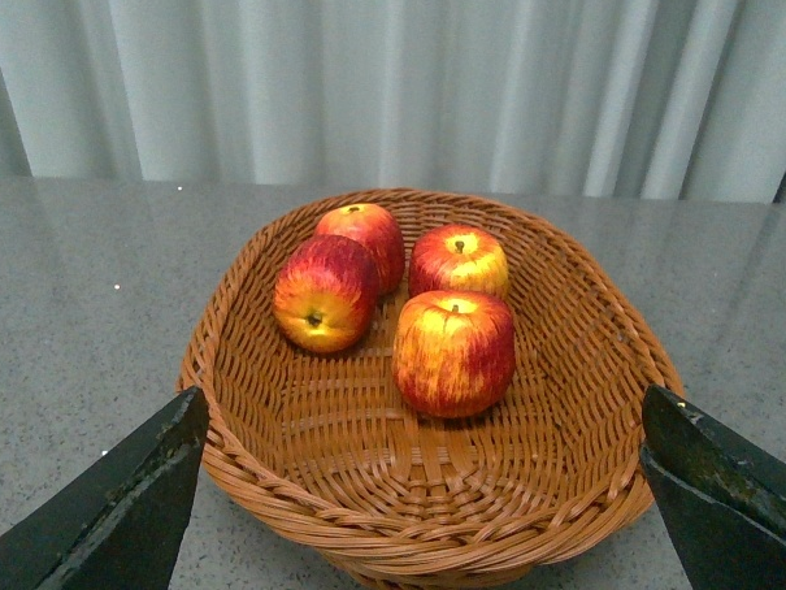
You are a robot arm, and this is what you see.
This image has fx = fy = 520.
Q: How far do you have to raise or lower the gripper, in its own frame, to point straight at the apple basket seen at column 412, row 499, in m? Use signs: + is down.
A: 0.142
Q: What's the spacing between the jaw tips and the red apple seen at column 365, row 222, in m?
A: 0.275
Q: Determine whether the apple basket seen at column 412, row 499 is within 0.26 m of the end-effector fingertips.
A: yes
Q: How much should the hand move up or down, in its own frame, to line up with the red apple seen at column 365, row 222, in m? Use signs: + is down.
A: 0.076
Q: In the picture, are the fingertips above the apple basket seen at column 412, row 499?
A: yes
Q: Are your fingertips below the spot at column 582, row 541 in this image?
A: no
